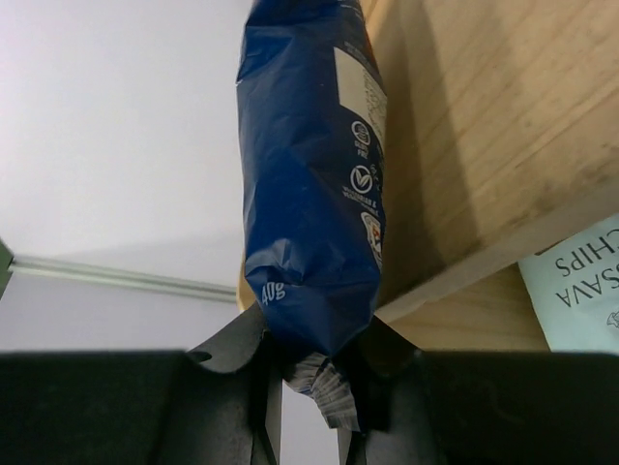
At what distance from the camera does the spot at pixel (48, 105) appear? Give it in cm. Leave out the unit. 43.6
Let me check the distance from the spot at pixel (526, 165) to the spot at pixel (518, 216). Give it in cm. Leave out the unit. 1.1
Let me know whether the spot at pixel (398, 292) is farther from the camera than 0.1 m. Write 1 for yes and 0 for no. 1
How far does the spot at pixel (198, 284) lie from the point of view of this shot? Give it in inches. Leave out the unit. 33.8
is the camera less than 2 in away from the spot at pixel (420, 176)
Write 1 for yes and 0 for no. 0
